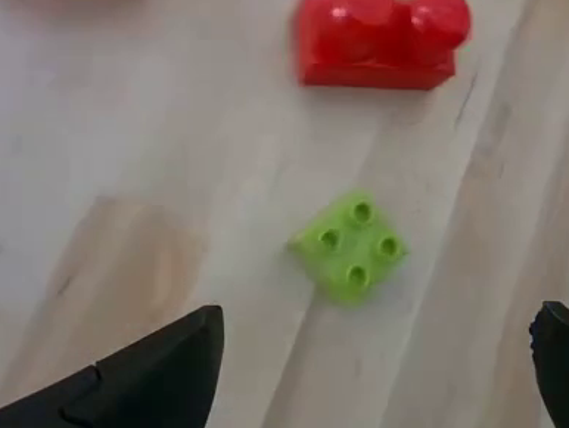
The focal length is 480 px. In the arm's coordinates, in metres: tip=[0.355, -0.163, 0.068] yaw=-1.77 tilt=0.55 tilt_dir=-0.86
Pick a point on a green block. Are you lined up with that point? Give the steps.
Green block: pixel (350, 248)
Going straight down, the gripper lands at: (287, 303)
Gap right in the image ≈ 0.017 m
Gap up in the image ≈ 0.021 m
Image right, in the arm's axes = (cos(yaw), sin(yaw)) = (cos(-1.77), sin(-1.77)) = (-0.198, -0.980)
Image up, in the arm's axes = (-sin(yaw), cos(yaw)) = (0.980, -0.198)
Move = gap right × image right + gap up × image up = 0.017 × (-0.198, -0.980) + 0.021 × (0.980, -0.198) = (0.017, -0.021) m
Target = tip + move = (0.355, -0.163) + (0.017, -0.021) = (0.372, -0.184) m
Length of the move = √(0.017² + (-0.021)²) = 0.027 m
Lined up (within 0.02 m)? 0.027 ≥ 0.02, so no
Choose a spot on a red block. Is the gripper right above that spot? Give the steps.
Red block: pixel (379, 40)
Going straight down, the gripper lands at: (287, 303)
Gap right in the image ≈ 0.025 m
Gap up in the image ≈ 0.095 m
Image right, in the arm's axes = (cos(yaw), sin(yaw)) = (cos(-1.77), sin(-1.77)) = (-0.198, -0.980)
Image up, in the arm's axes = (-sin(yaw), cos(yaw)) = (0.980, -0.198)
Move = gap right × image right + gap up × image up = 0.025 × (-0.198, -0.980) + 0.095 × (0.980, -0.198) = (0.088, -0.043) m
Target = tip + move = (0.355, -0.163) + (0.088, -0.043) = (0.443, -0.206) m
Length of the move = √(0.088² + (-0.043)²) = 0.098 m
Lined up (within 0.02 m)? 0.098 ≥ 0.02, so no
